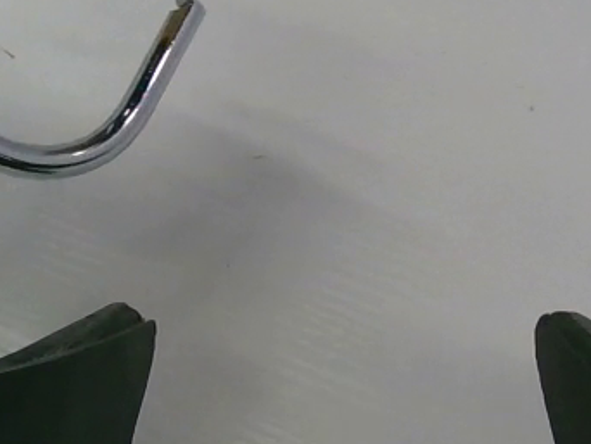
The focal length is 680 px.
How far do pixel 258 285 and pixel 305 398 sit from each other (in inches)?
1.64

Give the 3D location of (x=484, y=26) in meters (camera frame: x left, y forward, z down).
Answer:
(-0.086, 0.304, -0.089)

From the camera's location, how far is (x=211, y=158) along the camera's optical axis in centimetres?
25.6

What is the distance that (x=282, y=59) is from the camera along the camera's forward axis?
0.284 meters

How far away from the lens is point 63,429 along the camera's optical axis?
4.25 inches

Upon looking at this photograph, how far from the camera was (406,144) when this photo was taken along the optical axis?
266 millimetres

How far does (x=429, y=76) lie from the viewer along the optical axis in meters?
0.286

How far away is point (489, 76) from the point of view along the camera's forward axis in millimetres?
288

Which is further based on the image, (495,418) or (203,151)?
(203,151)

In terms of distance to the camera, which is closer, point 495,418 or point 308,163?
point 495,418

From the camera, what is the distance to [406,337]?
0.224m

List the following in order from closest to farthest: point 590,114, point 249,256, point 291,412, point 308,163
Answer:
1. point 291,412
2. point 249,256
3. point 308,163
4. point 590,114

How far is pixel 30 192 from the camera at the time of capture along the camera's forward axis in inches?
9.59

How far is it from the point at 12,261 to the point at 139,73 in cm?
8.6

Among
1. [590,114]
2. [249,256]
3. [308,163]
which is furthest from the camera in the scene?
[590,114]

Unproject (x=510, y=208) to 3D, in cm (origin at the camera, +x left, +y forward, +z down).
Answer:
(-8.2, 25.3, -0.5)

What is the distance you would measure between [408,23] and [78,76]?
141 millimetres

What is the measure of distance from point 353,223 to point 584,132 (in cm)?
11.1

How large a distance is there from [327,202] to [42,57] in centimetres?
12.8

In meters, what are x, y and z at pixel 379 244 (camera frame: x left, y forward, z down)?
(-0.030, 0.242, 0.008)

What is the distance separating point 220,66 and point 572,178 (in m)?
0.149

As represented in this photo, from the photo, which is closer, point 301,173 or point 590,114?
point 301,173

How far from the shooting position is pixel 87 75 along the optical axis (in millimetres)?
273
